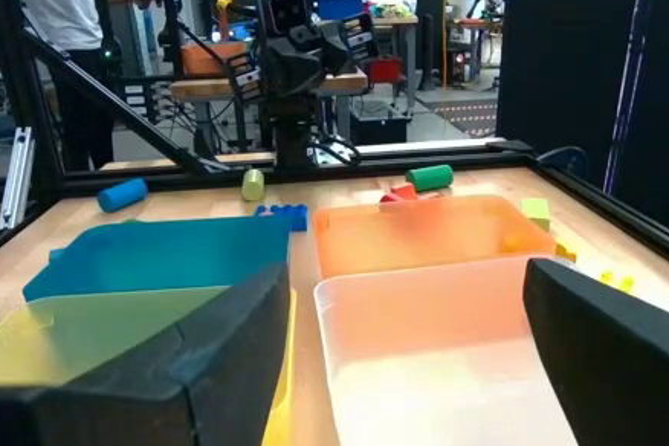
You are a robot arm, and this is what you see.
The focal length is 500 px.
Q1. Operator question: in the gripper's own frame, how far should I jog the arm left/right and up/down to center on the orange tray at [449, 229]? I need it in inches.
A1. Right: 3.3 inches; down: 5.5 inches.

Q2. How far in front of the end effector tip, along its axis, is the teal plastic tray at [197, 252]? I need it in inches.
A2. About 12.6 inches.

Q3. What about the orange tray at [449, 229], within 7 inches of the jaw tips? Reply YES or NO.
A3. NO.

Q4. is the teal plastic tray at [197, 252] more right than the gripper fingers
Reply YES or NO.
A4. NO.

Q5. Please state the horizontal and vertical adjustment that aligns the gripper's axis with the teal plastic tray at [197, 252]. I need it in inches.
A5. Left: 6.2 inches; down: 5.7 inches.

